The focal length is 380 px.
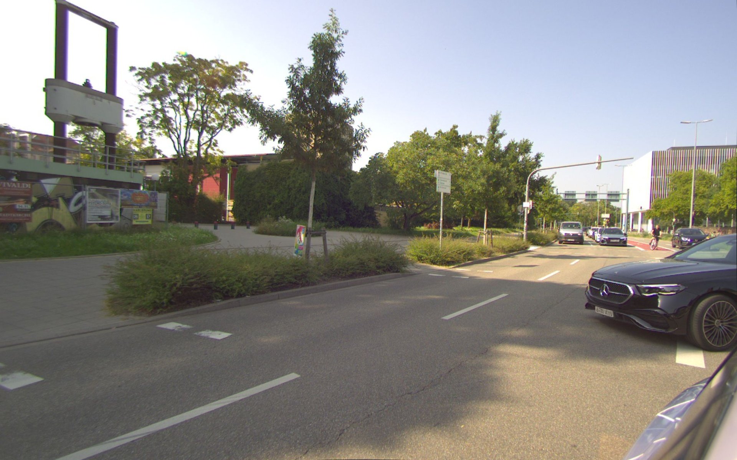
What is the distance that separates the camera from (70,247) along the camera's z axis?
36.4 ft

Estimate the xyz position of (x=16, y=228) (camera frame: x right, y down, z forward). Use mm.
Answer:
(-10946, 88, 12011)

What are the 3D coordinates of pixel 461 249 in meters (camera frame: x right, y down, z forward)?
(3.83, 0.91, 14.97)

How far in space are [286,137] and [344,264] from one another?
3.24m

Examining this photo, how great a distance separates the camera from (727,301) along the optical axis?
15.2ft

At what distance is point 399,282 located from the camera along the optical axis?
30.9 ft

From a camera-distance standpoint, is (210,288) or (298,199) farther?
(298,199)

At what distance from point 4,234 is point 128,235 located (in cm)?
320

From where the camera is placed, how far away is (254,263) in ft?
24.3

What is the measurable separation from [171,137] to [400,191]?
25.6 metres

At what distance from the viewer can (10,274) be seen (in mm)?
7791

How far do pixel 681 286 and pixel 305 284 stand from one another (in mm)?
6292

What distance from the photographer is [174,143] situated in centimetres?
3965

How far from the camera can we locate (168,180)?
125 ft

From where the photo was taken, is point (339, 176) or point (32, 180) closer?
point (32, 180)

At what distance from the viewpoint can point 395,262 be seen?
431 inches

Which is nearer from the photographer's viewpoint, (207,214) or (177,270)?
(177,270)

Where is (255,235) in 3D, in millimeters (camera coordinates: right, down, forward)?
(-6088, 518, 21358)

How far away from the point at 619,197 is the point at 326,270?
231 feet

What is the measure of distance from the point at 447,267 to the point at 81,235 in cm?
1209

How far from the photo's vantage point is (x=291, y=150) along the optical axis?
856 centimetres

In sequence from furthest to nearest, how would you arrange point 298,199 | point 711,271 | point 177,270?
point 298,199, point 177,270, point 711,271

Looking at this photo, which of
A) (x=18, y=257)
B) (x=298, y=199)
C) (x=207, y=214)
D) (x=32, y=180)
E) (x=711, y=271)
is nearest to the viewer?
(x=711, y=271)
